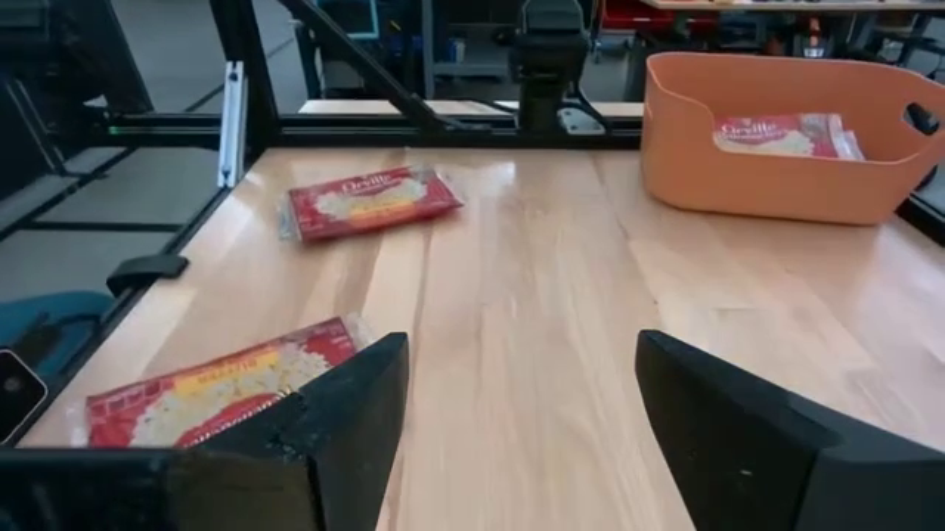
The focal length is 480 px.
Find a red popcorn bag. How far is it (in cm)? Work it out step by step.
Location: (352, 205)
Opposite edges: (280, 219), (450, 186)
Size in pixels = sqrt((450 - 280)**2 + (219 - 186)**2) = 173 px
Real size ~ 17.1 cm
Depth = focal length * real size / size in pixels = 480 * 17.1 / 173 = 47.4 cm
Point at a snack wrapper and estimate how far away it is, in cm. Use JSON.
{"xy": [802, 134], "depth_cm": 48.2}
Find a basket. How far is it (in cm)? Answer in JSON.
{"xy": [703, 86], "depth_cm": 54.7}
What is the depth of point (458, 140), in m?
0.608
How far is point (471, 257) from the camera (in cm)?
42.8
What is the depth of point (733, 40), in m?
2.793
